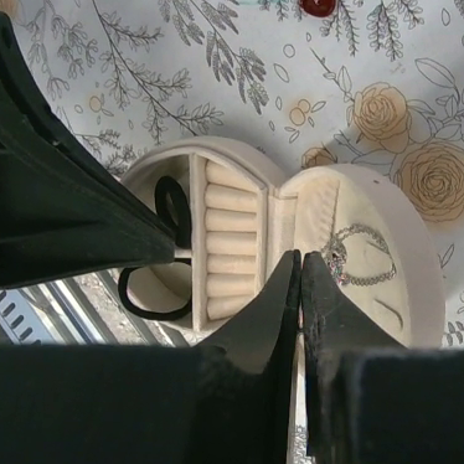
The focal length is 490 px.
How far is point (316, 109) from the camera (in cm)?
24.0
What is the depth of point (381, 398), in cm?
3.1
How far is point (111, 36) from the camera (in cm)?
27.5
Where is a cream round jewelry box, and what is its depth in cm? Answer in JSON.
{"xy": [339, 211], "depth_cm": 20.3}
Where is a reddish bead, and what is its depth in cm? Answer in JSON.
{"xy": [316, 1], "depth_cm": 22.3}
